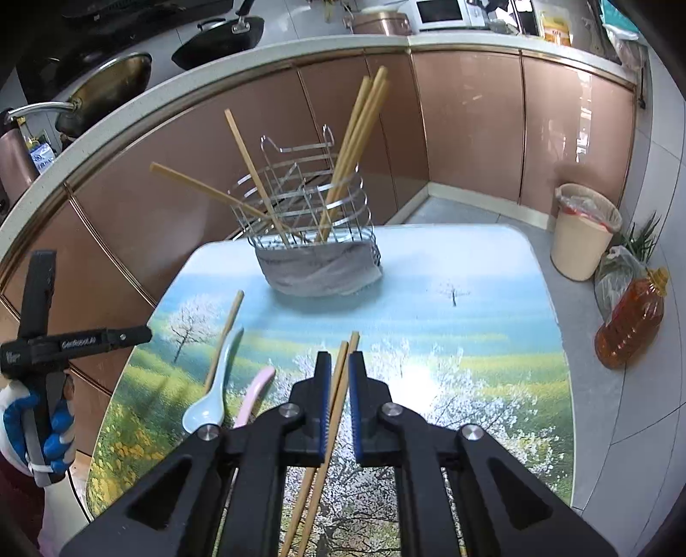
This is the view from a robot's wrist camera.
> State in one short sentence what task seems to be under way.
Chopsticks and spoons seem to be getting sorted into a wire basket.
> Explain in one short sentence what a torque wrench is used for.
A torque wrench is used to tighten a bolt or nut to a specific torque.
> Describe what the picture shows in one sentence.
A black gripper reaches over a kitchen table with a printed landscape, where chopsticks and spoons lie in front of a wire basket holding more chopsticks.
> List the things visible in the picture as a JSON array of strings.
["table with a landscape print", "wire basket", "chopsticks", "light blue spoon", "pink utensil", "black gripper", "gloved hand holding a black device", "pans", "kitchen counter", "cabinets", "trash bin", "bottle of reddish-brown liquid", "plastic bag"]
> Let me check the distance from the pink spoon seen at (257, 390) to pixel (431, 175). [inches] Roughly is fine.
48 inches
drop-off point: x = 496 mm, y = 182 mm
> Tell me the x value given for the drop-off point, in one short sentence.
The x value of the drop-off point is 496 mm.
